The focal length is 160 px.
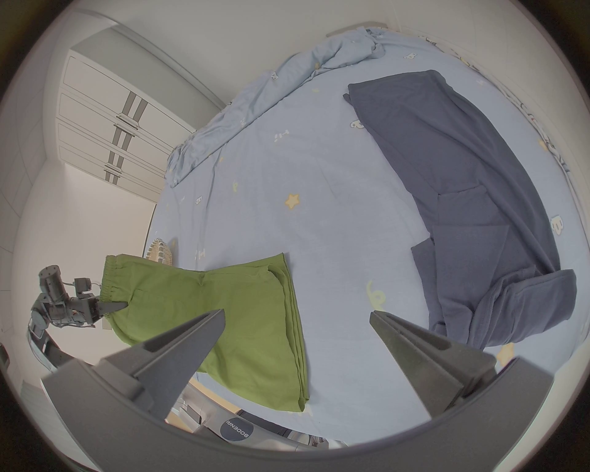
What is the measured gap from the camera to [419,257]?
172 millimetres

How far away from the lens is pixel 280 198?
0.34 metres

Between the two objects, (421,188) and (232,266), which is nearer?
(421,188)

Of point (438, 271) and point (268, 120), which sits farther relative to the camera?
point (268, 120)

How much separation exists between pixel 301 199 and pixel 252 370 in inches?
13.39

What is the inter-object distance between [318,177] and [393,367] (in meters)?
0.34

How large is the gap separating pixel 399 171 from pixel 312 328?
289mm

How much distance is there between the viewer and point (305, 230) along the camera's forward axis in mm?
285

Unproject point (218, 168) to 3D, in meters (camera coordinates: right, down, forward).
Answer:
(-0.298, -0.266, 0.561)

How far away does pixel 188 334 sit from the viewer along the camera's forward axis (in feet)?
0.19

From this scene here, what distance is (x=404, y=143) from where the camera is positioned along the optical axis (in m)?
0.22

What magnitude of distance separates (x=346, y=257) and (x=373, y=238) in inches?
1.94

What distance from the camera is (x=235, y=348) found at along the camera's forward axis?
27.1 cm

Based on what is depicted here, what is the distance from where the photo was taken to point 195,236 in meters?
0.49

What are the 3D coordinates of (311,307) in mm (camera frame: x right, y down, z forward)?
(27, 112, 238)

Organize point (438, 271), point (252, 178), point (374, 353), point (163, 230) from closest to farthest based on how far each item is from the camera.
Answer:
point (438, 271)
point (374, 353)
point (252, 178)
point (163, 230)

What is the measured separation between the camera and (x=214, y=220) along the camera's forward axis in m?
0.46

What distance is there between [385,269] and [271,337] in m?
0.22

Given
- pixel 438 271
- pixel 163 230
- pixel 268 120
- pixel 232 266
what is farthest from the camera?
pixel 163 230

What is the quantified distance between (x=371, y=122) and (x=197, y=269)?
590mm

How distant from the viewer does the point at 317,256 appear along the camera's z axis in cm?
25.9

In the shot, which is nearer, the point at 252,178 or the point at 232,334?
the point at 232,334

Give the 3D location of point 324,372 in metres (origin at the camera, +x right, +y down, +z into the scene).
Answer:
(0.047, 0.206, 0.193)
